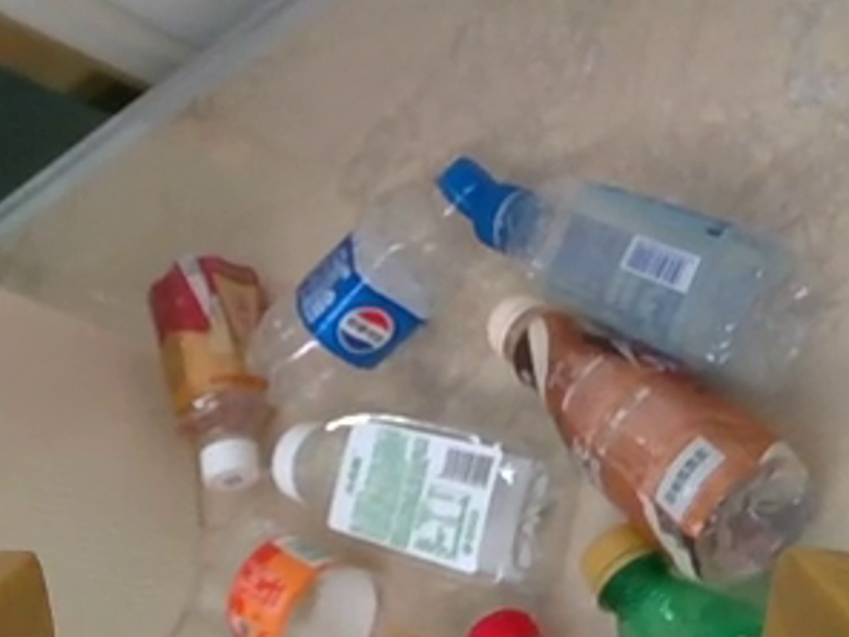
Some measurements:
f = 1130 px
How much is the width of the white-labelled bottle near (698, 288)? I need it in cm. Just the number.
5.5

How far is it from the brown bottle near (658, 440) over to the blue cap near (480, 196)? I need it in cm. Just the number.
17.1

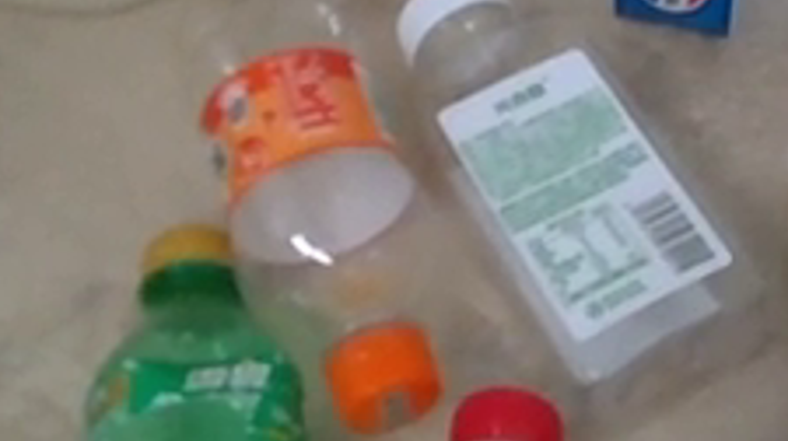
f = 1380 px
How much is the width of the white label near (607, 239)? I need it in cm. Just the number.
5.4

